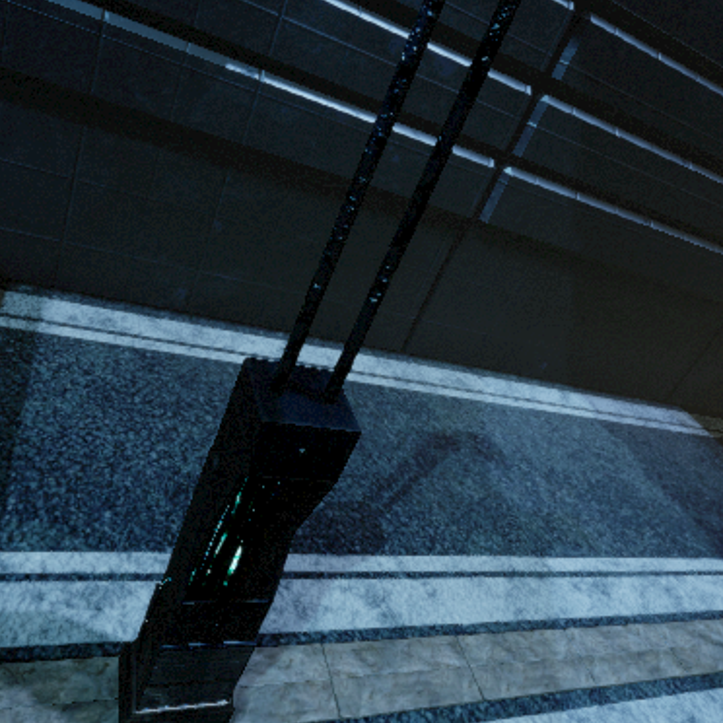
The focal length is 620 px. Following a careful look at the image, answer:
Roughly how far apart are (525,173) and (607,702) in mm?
5939

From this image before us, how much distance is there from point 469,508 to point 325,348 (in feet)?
9.87

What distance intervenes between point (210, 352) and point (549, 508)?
447 cm

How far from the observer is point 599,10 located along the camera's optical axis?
7.13m

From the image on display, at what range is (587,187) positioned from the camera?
329 inches

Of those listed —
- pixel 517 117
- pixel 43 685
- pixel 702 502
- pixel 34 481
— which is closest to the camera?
pixel 43 685

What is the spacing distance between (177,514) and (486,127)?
5.49 m

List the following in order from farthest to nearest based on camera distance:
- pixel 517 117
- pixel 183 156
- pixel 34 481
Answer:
pixel 517 117, pixel 183 156, pixel 34 481

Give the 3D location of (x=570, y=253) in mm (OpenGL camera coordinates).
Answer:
(3035, 1574, -8942)

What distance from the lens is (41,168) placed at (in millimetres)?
6406

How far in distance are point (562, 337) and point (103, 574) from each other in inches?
308

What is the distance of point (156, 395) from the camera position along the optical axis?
6417 mm

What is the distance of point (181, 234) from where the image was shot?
725 cm

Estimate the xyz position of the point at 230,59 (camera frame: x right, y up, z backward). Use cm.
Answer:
(-131, 304, -619)

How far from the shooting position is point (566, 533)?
23.7ft

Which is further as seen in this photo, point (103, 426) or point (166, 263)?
point (166, 263)

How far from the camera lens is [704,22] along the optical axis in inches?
290

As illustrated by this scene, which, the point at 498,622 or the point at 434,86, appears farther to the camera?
the point at 434,86

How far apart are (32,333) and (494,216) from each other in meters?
5.65

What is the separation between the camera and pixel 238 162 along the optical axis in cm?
695

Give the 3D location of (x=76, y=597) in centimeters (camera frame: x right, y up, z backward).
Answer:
(-195, -162, -434)

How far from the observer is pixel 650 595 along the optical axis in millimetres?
6859

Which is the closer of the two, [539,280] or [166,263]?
[166,263]
